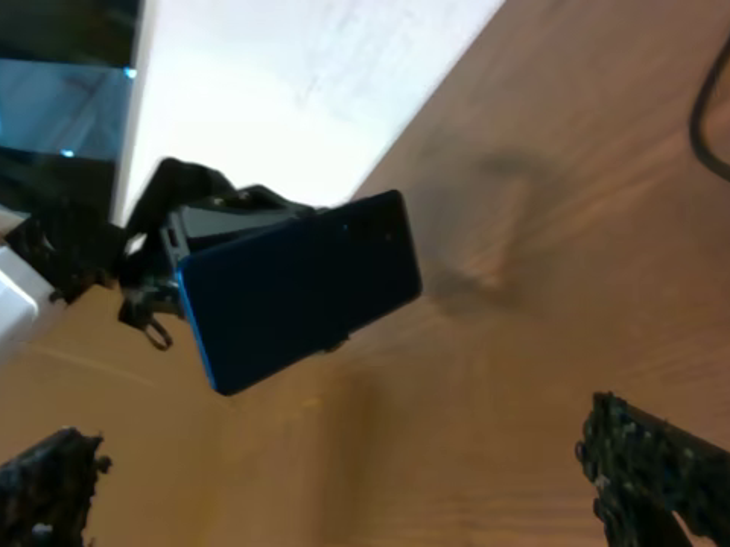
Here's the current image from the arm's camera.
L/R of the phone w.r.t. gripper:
left
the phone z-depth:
26.8 centimeters
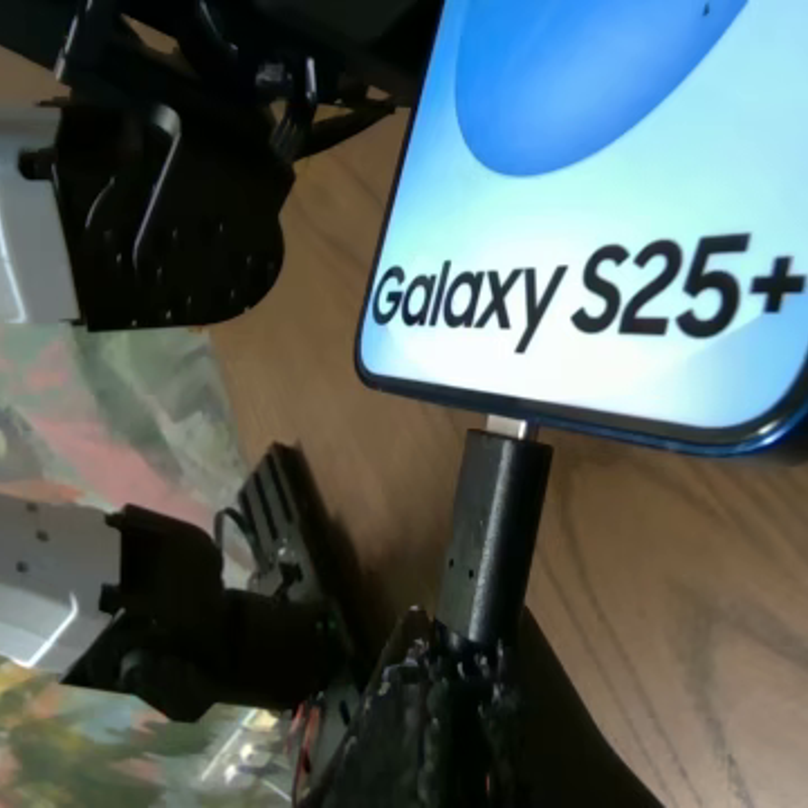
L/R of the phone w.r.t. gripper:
right
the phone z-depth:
7.0 centimeters
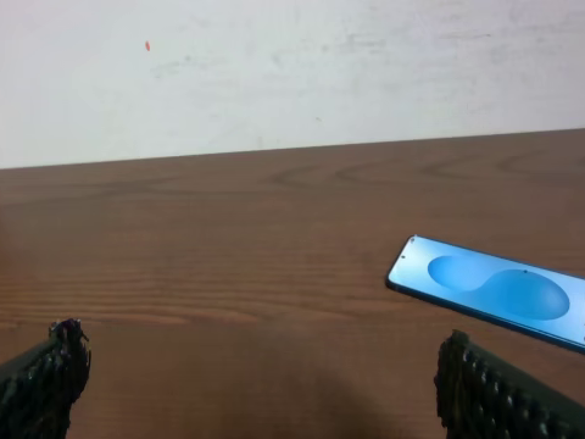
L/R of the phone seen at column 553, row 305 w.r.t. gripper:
right
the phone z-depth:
29.0 centimeters
